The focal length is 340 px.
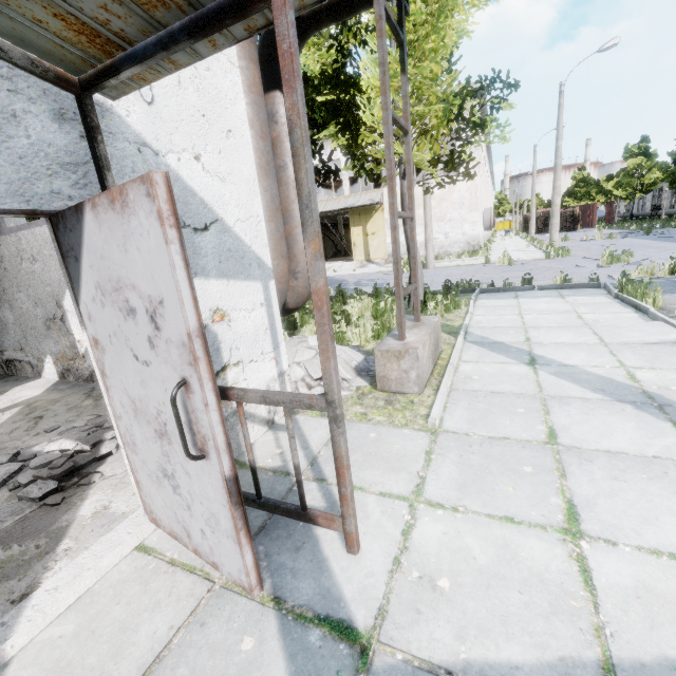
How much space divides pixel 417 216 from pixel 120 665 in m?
25.7

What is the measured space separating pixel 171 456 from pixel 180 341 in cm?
83

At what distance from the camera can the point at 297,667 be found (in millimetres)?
1624

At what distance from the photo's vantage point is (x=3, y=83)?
1.77 m

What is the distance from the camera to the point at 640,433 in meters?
3.00

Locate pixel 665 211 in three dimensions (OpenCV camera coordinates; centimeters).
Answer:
(3611, -1390, 3722)

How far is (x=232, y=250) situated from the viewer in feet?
10.8

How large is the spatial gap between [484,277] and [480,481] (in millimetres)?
12083

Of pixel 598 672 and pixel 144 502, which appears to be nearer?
pixel 598 672

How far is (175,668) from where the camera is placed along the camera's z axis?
5.51ft

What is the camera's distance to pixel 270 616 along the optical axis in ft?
6.12

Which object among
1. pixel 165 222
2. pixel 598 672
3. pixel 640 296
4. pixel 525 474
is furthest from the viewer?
pixel 640 296

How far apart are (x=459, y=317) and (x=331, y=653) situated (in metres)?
6.94

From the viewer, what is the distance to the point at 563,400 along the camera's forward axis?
3.68 m

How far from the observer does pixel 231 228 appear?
10.8ft

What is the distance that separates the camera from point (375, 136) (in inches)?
287

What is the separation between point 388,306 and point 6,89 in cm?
780

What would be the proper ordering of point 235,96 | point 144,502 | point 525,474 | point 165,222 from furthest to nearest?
point 235,96
point 525,474
point 144,502
point 165,222

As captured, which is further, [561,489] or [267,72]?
[267,72]

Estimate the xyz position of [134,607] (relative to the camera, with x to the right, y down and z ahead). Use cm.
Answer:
(-120, 160, 200)

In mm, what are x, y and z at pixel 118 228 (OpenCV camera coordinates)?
(-1008, -503, 1555)

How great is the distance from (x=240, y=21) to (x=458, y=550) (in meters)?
3.08

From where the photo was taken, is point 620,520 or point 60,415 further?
point 60,415
